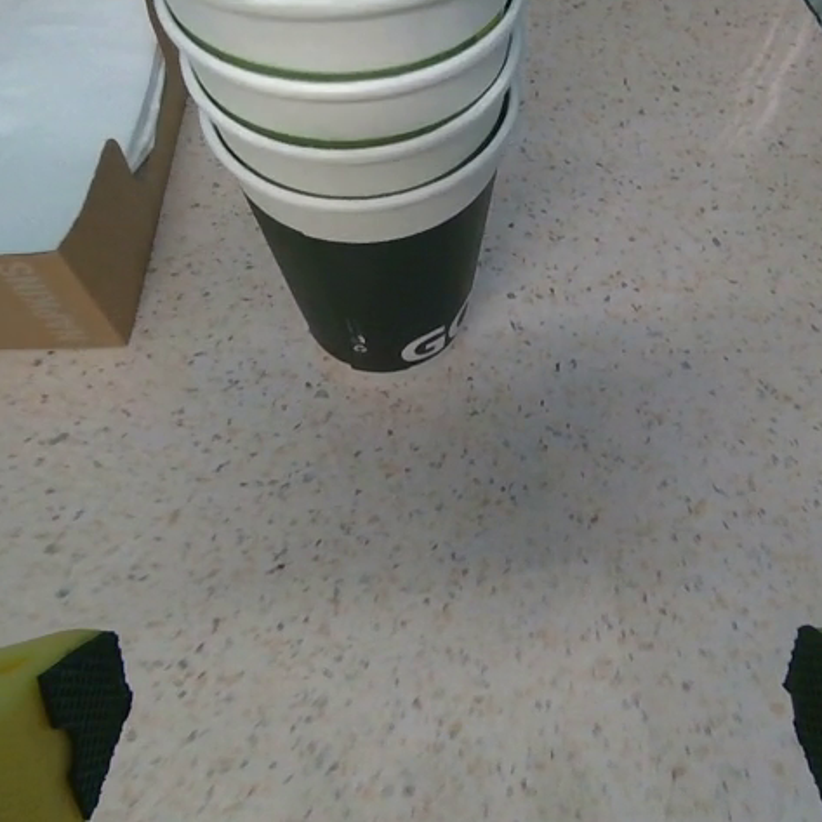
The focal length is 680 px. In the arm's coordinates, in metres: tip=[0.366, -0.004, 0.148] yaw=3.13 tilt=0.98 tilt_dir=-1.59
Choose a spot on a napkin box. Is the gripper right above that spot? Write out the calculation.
Napkin box: at (16, 179)
Spot straight below the gripper: (448, 740)
Error right in the picture ≈ -0.167 m
Error up in the picture ≈ 0.192 m
Picture right, in the arm's axes = (cos(yaw), sin(yaw)) = (cos(3.13), sin(3.13)) = (-1.000, 0.012)
Picture up, in the arm's axes = (-sin(yaw), cos(yaw)) = (-0.012, -1.000)
Move = error right × picture right + error up × picture up = -0.167 × (-1.000, 0.012) + 0.192 × (-0.012, -1.000) = (0.165, -0.194) m
Goal = tip + move = (0.366, -0.004) + (0.165, -0.194) = (0.531, -0.198) m
Length of the move = √(0.165² + (-0.194)²) = 0.255 m
Lined up (within 0.02 m)? 0.255 ≥ 0.02, so no
